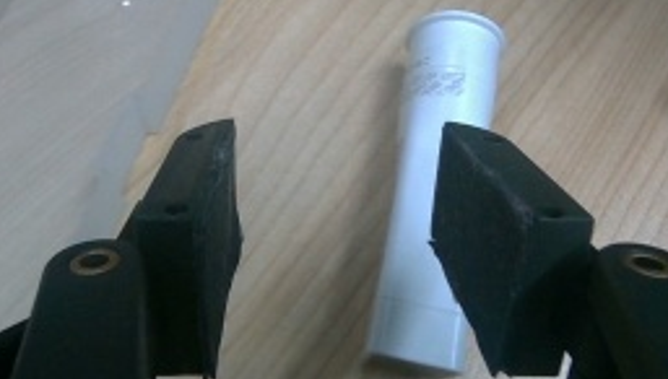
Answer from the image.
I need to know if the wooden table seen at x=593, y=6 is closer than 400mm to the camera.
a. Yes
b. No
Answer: a.
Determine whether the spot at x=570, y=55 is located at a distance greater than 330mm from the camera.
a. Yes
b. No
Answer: b.
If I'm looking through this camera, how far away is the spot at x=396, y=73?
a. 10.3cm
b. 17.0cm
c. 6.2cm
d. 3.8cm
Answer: b.
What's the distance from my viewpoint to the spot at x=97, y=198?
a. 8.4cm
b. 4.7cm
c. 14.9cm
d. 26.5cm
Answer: c.
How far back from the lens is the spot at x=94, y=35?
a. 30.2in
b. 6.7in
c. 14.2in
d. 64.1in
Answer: b.
